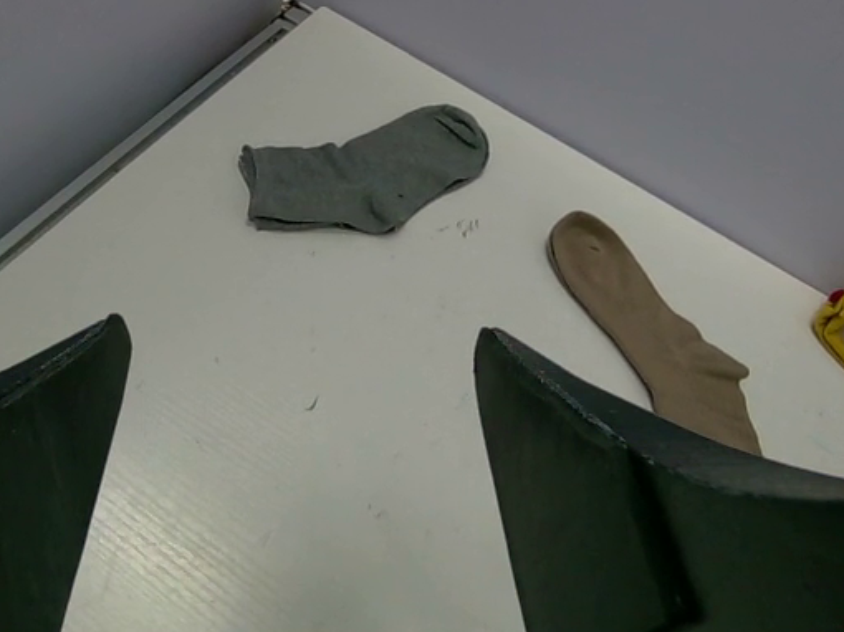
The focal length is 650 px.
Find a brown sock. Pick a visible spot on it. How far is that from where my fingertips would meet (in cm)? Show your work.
Where the fingertips would meet: pixel (301, 339), depth ≈ 14.9 cm
Brown sock: pixel (690, 378), depth ≈ 50.6 cm
Forward = object depth - fingertip depth = 50.6 - 14.9 = 35.7 cm
Right of the fingertips ≈ 29.3 cm
Down from the fingertips ≈ 7.4 cm
Straight-line distance = sqrt(forward^2 + right^2 + down^2) = sqrt(35.7^2 + 29.3^2 + 7.4^2) = 46.8 cm
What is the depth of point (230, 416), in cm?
41.0
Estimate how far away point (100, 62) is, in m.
0.478
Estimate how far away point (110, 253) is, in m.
0.456
